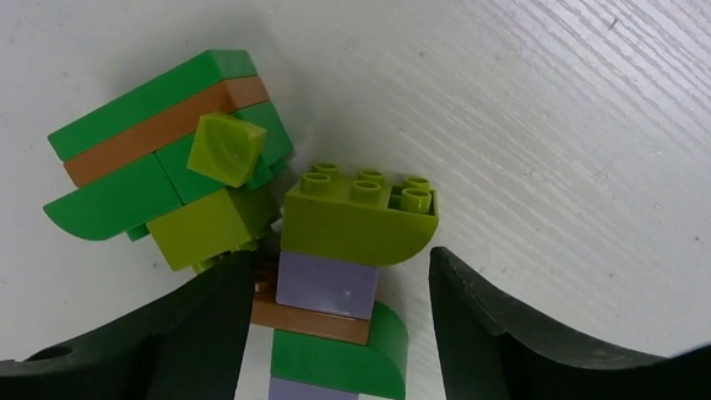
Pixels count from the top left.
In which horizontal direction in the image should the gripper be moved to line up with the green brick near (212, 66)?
left
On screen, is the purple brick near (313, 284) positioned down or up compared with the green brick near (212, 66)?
down
